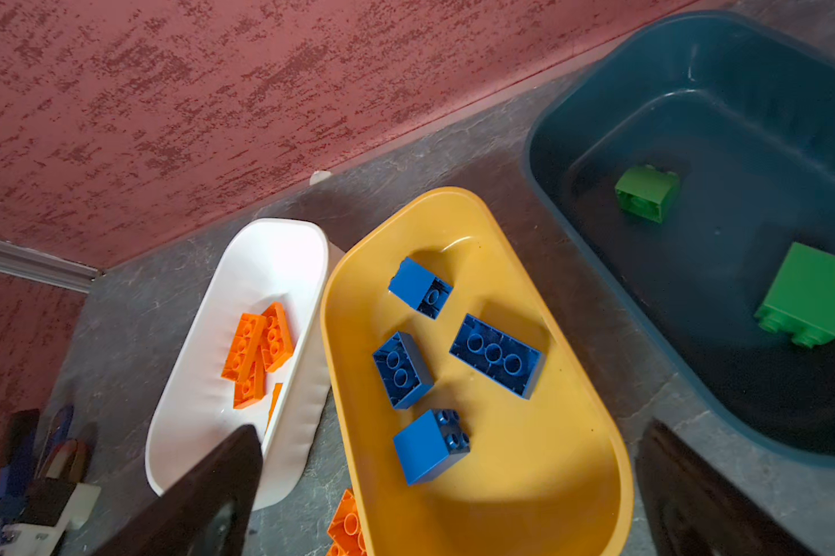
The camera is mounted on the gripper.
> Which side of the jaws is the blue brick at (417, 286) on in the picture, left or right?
Left
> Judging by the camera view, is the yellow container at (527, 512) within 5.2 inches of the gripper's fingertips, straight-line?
No
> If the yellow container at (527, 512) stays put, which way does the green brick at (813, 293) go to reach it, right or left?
Left
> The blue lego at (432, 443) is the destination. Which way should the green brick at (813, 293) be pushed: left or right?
Left
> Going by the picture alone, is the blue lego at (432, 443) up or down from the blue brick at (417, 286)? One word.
Down
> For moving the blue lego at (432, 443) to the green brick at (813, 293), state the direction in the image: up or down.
Up
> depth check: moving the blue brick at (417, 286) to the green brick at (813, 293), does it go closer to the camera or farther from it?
Closer
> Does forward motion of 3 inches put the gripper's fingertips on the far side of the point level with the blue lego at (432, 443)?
No
